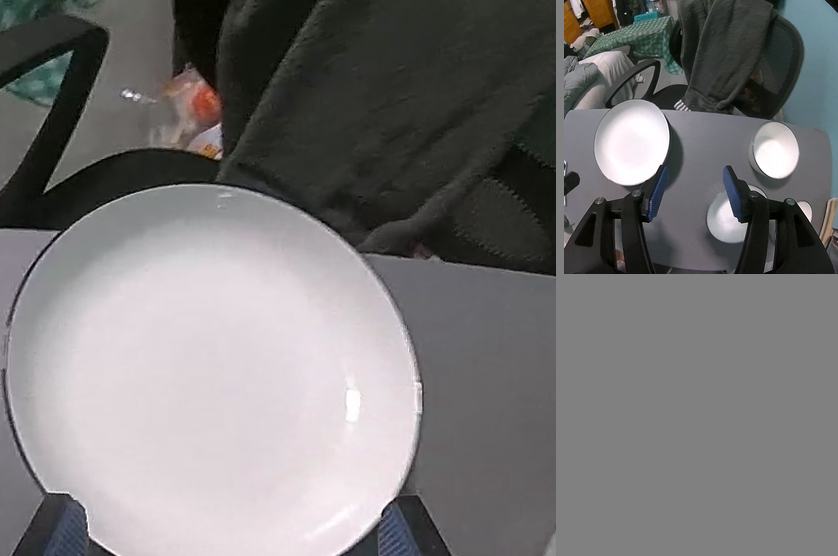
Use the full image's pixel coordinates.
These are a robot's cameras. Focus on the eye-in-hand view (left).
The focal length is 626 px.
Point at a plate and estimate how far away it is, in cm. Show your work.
Location: (211, 386)
Edge pixels: (68, 231), (361, 541)
Apparent span = sqrt((361 - 68)**2 + (541 - 231)**2) = 427 px
True span ~ 16.7 cm
Distance = focal length * true span / apparent span = 626 * 16.7 / 427 = 24.5 cm
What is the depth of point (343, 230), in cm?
54.7
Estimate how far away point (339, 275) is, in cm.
27.5
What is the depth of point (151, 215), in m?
0.26
